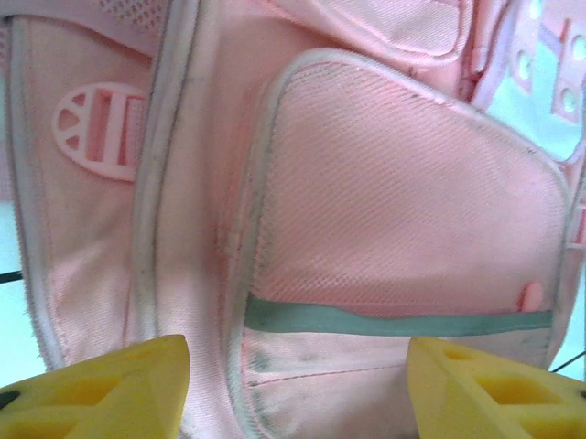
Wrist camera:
Query: Which direction, left or right, aligns the end effector with the pink buckle @ (569, 104)?
Result: right
Query: Which direction, left or right, aligns the end effector with the bag @ (198, 214)?
Result: left
Query: For the grey-green strip @ (265, 315), what's the left/right correction for the gripper?
Result: 1.0 cm to the left
Query: To aim at the pink buckle @ (569, 104), must I shift up or down in what my camera sees?
Result: up
Query: Estimate the distance from the camera to the pink buckle @ (569, 104).
Result: 21.0 cm
